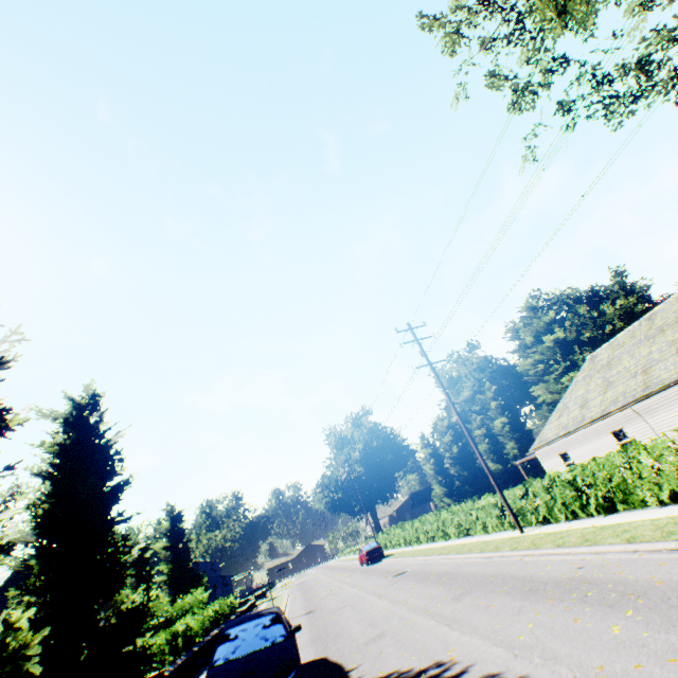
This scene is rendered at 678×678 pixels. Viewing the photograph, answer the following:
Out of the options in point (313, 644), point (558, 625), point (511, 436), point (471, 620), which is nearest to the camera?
point (558, 625)

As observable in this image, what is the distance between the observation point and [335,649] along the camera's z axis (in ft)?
31.3

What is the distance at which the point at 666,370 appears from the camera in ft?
57.9

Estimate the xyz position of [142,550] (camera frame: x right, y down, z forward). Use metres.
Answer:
(-35.31, 37.97, 60.91)

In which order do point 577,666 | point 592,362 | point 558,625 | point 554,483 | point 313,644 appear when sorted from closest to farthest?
1. point 577,666
2. point 558,625
3. point 313,644
4. point 554,483
5. point 592,362

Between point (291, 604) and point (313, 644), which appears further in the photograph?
point (291, 604)

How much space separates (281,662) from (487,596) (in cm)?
542

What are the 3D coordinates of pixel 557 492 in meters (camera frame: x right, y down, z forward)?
(8.76, 6.13, 13.58)

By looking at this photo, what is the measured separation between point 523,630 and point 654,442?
7.35 metres

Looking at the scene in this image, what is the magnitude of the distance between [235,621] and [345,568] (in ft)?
122

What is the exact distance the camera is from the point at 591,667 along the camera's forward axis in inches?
169

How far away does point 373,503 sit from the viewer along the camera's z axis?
6231 centimetres

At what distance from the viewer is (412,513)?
78938mm

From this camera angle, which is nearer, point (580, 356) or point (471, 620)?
point (471, 620)

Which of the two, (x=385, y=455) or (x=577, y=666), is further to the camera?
(x=385, y=455)

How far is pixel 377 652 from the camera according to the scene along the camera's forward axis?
7.98 m

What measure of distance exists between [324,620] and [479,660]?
11259 mm

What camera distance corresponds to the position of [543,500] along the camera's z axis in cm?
1454

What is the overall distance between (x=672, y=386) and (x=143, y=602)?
947 inches

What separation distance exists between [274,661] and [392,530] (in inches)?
1354

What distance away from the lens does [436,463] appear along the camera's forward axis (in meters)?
49.2

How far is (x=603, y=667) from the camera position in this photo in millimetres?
4203

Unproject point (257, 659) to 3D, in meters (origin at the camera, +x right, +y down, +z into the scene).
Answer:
(-1.60, 6.32, 6.68)
